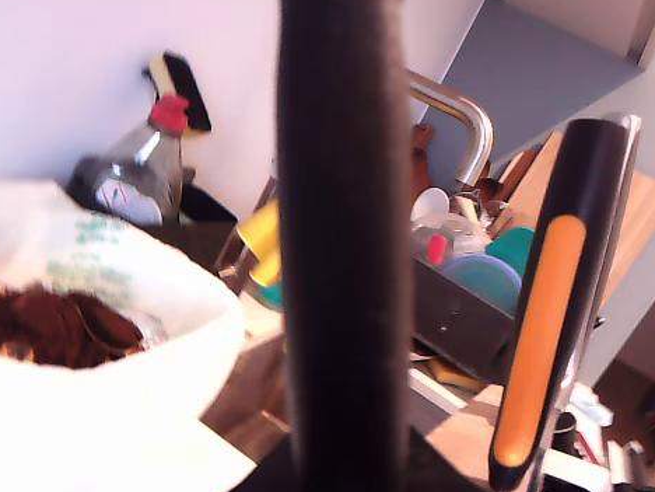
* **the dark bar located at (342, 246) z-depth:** 7.5 centimeters
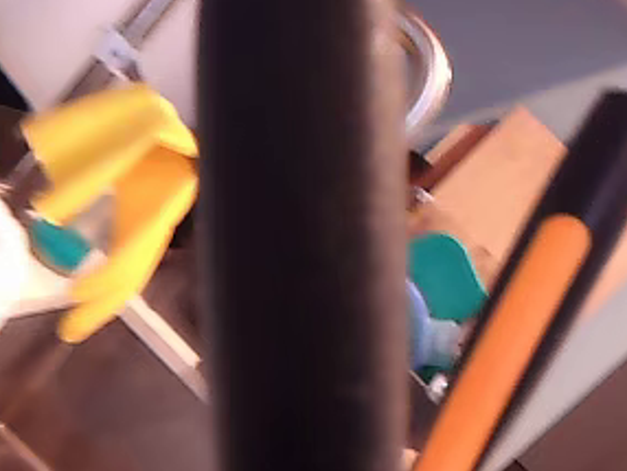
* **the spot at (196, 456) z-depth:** 104.6 centimeters
